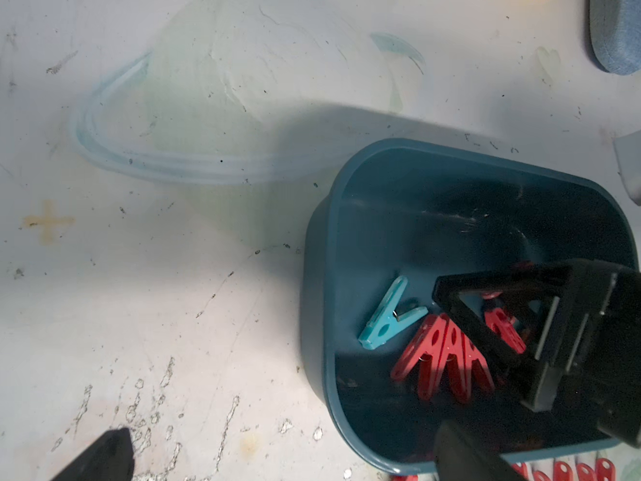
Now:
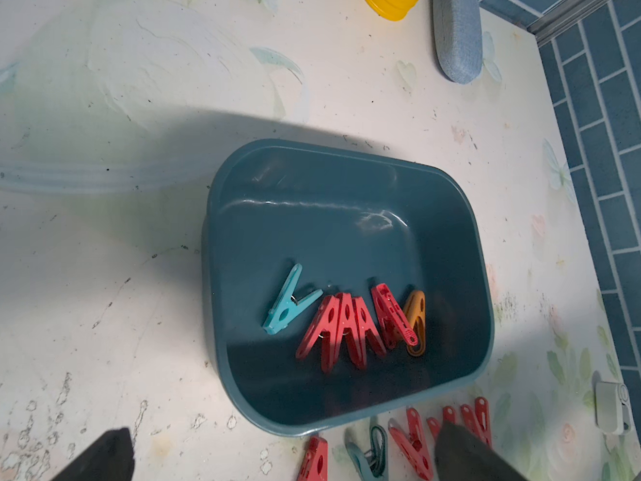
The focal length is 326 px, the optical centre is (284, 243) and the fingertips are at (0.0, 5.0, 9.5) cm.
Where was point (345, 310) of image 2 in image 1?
[452, 334]
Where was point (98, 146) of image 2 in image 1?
[214, 136]
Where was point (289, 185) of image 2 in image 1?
[404, 190]
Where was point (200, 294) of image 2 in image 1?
[298, 296]
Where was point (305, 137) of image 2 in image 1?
[423, 135]
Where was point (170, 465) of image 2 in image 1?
[255, 465]
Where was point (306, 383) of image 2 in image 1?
[399, 408]
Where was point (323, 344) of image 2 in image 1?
[422, 368]
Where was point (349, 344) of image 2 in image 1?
[452, 373]
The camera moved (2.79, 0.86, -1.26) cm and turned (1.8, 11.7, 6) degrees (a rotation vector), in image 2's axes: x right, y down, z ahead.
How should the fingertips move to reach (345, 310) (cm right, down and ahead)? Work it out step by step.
In image 1: (452, 334)
Lens distortion: small
Corrected for the turn = (452, 334) rotated by (-1.8, -11.7, -6) degrees = (384, 324)
Disparity in x = 384 - 345 = 39 px
Pixels from centre = 384 - 284 = 100 px
Depth = (focal length · move right - pixels from centre · move ahead) / disparity = (326 · 2.79 - 100 · (-1.26)) / 39 = (909.54 - (-126)) / 39 = 1035.54 / 39 = 26.6 cm
Right of the camera ≈ 5.0 cm
Down from the camera ≈ 5.1 cm
Offset = (right, down, depth) - fingertips = (5.0, 5.1, 26.6) - (0.0, 5.0, 9.5) = (5.0, 0.1, 17.1) cm
Would closing now pinch that exact spot? no
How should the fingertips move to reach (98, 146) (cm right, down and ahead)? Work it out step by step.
In image 1: (214, 136)
Lens distortion: small
Corrected for the turn = (214, 136) rotated by (-1.8, -11.7, -6) degrees = (130, 152)
Disparity in x = 130 - 98 = 32 px
Pixels from centre = 130 - 284 = -154 px
Depth = (focal length · move right - pixels from centre · move ahead) / disparity = (326 · 2.79 - (-154) · (-1.26)) / 32 = (909.54 - 194.04) / 32 = 715.5 / 32 = 22.4 cm
Right of the camera ≈ -12.8 cm
Down from the camera ≈ -6.3 cm
Offset = (right, down, depth) - fingertips = (-12.8, -6.3, 22.4) - (0.0, 5.0, 9.5) = (-12.8, -11.3, 12.9) cm
Would closing now pinch that exact spot? no
